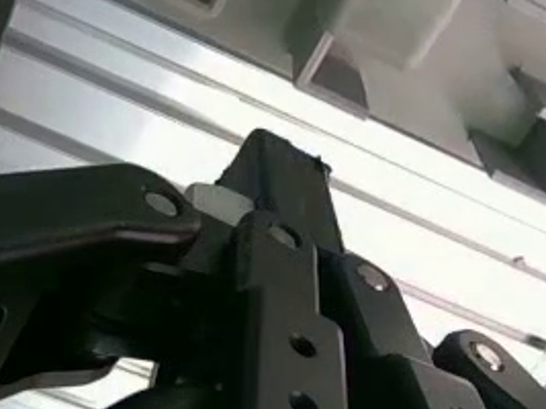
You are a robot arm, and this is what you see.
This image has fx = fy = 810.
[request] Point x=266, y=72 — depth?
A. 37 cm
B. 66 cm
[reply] A. 37 cm
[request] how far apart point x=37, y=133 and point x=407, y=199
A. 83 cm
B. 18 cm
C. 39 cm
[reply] B. 18 cm
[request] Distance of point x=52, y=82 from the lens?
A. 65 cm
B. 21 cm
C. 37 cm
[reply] C. 37 cm
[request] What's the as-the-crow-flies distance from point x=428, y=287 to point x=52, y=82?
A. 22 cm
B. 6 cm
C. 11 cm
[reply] A. 22 cm
